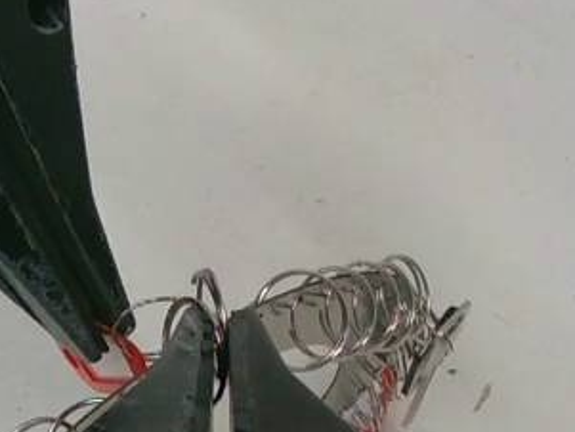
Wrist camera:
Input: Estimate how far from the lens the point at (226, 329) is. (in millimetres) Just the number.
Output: 132
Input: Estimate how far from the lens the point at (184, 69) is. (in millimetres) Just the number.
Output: 452
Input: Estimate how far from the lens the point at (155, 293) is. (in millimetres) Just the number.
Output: 351
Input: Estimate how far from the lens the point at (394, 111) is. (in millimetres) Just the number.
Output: 426
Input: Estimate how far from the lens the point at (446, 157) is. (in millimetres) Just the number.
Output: 404
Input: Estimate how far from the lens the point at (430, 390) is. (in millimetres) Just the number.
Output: 320
